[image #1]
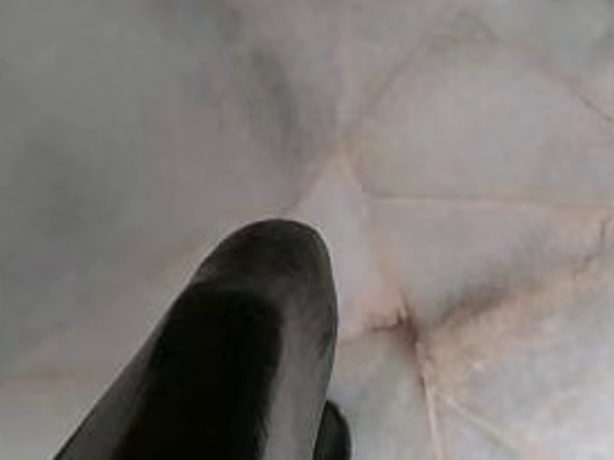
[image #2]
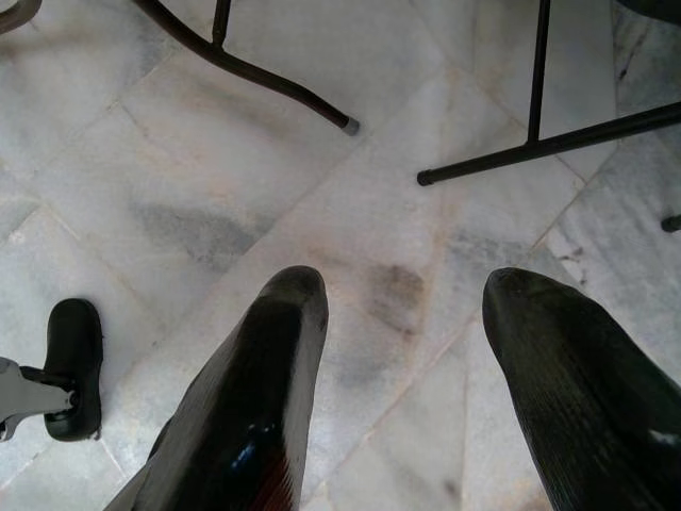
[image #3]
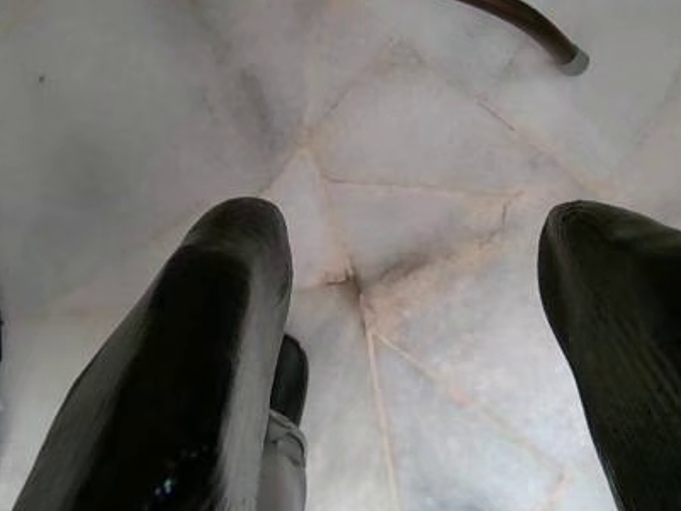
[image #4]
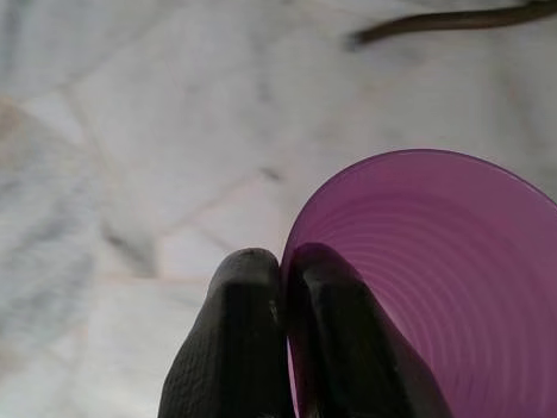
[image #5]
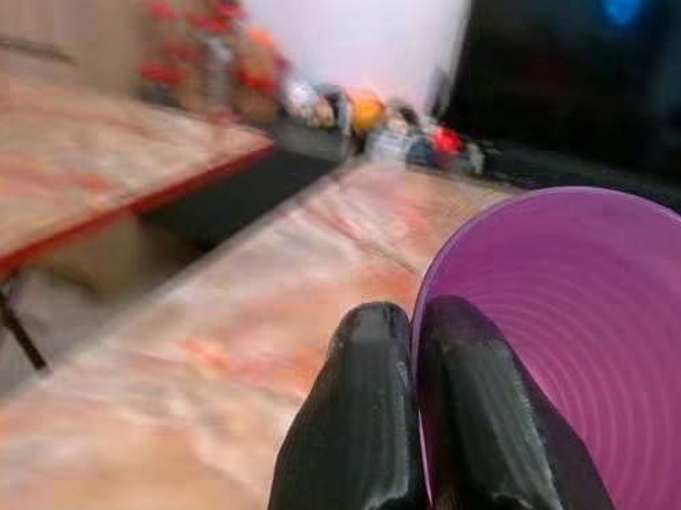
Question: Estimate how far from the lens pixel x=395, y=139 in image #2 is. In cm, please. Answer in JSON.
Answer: {"value_cm": 70.1}

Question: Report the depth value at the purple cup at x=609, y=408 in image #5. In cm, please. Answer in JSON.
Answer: {"value_cm": 12.8}

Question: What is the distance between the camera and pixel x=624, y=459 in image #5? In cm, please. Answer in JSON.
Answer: {"value_cm": 12.0}

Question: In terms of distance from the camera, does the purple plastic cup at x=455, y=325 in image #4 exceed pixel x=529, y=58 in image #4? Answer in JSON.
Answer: {"value": false}

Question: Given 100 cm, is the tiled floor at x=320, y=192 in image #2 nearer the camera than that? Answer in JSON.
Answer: {"value": true}

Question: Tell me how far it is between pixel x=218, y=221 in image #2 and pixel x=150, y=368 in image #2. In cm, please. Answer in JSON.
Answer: {"value_cm": 23.9}

